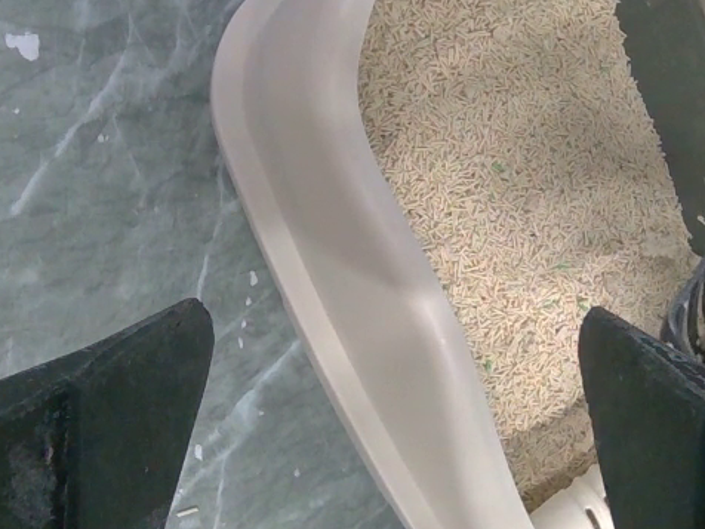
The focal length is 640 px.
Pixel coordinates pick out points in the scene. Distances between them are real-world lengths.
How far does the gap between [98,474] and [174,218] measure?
0.671ft

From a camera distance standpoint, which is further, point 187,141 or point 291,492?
point 291,492

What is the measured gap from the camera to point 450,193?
331 mm

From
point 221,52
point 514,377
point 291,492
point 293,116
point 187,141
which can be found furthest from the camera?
point 514,377

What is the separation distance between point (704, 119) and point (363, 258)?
0.818 ft

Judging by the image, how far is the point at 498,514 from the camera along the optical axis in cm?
25.7

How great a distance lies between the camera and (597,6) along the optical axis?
0.359 metres

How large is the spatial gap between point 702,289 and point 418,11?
7.64 inches

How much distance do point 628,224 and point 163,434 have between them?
328 millimetres

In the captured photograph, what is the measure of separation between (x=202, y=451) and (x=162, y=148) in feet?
0.454

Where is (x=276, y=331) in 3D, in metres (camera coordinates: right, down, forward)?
(-0.036, 0.032, 0.315)

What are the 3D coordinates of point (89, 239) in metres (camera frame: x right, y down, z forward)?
(-0.111, -0.011, 0.284)

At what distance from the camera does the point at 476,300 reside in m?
0.333

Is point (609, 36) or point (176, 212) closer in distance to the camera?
point (176, 212)

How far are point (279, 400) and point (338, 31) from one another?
0.182m

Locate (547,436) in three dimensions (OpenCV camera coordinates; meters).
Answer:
(0.111, 0.098, 0.358)

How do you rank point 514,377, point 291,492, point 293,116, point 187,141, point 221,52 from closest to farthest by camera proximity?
point 293,116 < point 221,52 < point 187,141 < point 291,492 < point 514,377

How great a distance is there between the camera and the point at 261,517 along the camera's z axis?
12.43 inches

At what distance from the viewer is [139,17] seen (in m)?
0.287

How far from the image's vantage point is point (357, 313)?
0.252m

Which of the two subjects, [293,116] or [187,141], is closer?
[293,116]

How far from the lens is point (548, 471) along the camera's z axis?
0.360 m

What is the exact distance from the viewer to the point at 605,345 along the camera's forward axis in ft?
0.406
